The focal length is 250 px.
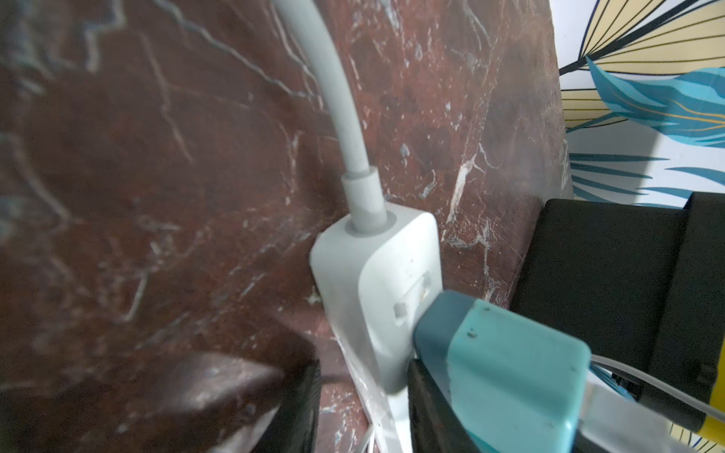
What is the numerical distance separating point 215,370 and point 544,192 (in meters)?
0.340

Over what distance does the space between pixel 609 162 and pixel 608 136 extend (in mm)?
66

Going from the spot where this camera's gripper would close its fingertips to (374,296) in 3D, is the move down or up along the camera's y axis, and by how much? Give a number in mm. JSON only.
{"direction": "up", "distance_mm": 31}

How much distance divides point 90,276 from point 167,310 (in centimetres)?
1.6

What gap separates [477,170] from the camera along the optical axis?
0.161m

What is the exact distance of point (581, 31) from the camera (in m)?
0.238

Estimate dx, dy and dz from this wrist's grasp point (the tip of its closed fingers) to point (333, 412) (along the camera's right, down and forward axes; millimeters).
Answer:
(-12, 26, 15)

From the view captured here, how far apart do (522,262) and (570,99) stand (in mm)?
201

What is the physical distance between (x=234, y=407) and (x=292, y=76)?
0.308ft

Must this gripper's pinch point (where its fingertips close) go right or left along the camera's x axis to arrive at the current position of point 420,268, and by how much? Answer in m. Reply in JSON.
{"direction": "right", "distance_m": 0.020}

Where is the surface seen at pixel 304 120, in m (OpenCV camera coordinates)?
(-0.017, -0.029, 0.076)

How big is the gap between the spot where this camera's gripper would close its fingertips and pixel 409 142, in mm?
88

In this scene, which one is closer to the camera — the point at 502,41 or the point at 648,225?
the point at 502,41

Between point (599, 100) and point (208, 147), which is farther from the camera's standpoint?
point (599, 100)

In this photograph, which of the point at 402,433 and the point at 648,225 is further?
the point at 648,225

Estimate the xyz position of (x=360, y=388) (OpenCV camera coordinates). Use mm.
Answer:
(0, 66, 110)

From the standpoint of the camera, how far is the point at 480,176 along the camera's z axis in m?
0.166

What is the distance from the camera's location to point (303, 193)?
8.0 centimetres

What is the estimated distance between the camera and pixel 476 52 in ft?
0.437

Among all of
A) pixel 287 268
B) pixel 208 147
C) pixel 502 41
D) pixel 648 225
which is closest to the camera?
pixel 208 147

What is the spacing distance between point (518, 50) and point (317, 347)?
0.209m

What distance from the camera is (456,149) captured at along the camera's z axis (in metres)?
0.139

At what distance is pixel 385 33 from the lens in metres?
0.090

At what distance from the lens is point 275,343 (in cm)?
8.4

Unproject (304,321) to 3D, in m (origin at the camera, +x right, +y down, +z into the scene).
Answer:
(-0.020, 0.032, 0.090)

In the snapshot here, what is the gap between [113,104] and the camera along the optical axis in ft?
0.160

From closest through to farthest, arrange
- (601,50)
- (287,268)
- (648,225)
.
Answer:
(287,268) < (648,225) < (601,50)
